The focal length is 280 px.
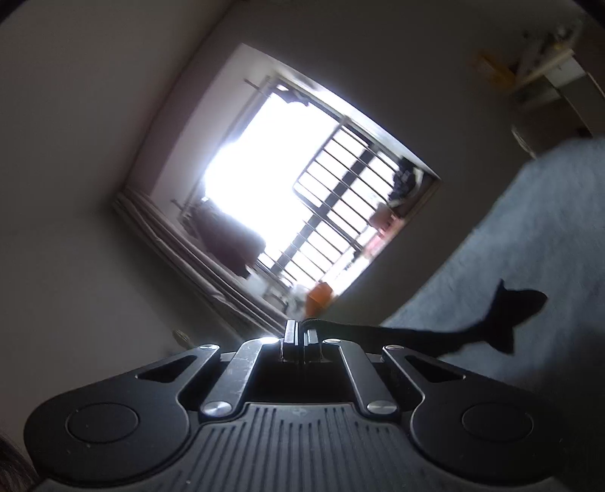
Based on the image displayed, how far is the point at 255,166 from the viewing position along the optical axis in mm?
2513

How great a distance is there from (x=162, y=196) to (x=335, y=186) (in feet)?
5.046

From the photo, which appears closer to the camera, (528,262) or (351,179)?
(528,262)

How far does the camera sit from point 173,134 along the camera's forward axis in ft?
6.109

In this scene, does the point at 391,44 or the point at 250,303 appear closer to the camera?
the point at 391,44

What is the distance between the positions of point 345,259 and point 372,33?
1.823 m

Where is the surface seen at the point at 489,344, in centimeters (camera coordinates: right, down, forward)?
(39.8, 17.9, 48.3)

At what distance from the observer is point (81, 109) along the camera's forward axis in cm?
119.1

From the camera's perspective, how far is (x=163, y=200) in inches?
91.21

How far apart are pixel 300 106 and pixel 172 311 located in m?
2.018

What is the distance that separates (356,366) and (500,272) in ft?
2.437

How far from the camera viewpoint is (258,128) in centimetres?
241.2

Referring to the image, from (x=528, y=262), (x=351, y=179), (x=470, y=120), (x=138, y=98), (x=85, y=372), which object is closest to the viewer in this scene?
(x=528, y=262)

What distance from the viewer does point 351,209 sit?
7.858 feet

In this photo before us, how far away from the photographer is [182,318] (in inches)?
72.78

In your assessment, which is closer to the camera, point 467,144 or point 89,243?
point 467,144

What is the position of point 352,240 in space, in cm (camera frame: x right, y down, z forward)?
(44.8, -16.5, 244.3)

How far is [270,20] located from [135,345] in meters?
2.318

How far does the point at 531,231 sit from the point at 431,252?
103.9 cm

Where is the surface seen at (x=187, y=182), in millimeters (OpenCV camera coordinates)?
(-1050, -714, 2402)

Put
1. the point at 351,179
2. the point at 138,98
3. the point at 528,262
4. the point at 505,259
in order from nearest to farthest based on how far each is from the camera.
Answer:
the point at 528,262 < the point at 505,259 < the point at 138,98 < the point at 351,179

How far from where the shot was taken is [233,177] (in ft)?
8.460

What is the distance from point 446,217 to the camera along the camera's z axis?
1508 millimetres
